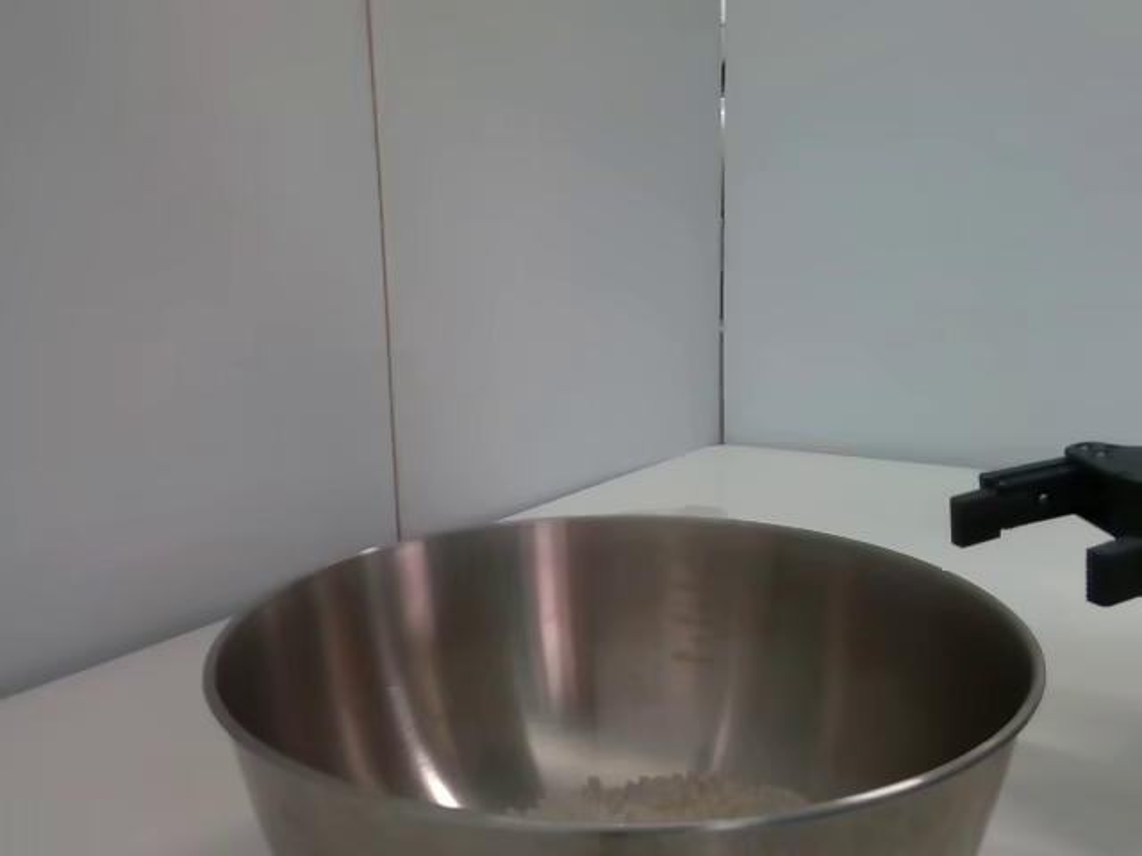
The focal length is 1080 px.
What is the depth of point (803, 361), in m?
0.920
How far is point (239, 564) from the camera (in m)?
0.587
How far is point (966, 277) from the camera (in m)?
0.820
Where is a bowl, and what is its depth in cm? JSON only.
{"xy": [536, 660], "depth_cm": 39.9}
